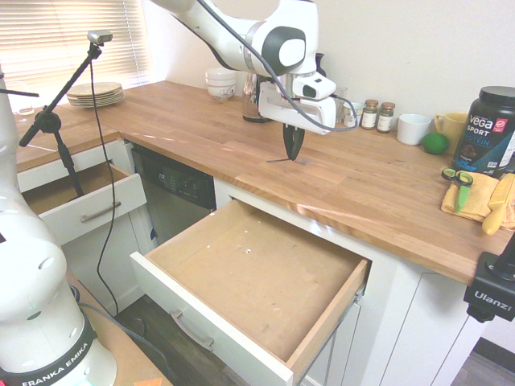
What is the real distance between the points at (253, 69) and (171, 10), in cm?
19.7
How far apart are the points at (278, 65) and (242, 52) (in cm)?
7.6
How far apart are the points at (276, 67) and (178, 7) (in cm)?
20.6
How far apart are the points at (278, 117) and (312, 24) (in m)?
0.217
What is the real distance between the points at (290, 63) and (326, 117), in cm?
14.2
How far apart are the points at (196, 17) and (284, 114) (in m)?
0.289
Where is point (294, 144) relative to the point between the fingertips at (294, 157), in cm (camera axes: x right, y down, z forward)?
-0.2, -2.8, -3.7
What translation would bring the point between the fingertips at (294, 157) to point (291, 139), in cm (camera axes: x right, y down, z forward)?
-1.0, -4.0, -3.3
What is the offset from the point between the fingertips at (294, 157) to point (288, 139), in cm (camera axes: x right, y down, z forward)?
-1.7, -4.1, -2.9
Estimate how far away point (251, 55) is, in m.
0.585
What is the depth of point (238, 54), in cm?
60.9
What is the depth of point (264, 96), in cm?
76.5
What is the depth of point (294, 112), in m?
0.726
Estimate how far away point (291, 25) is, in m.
0.584
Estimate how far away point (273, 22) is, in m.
0.570
